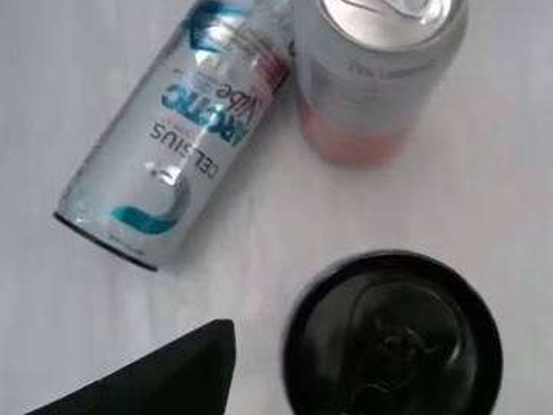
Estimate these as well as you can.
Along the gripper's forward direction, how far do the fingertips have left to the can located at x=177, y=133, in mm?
131 millimeters more.
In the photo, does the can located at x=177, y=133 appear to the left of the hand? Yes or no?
yes
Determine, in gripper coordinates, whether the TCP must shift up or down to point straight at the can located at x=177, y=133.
It's up.
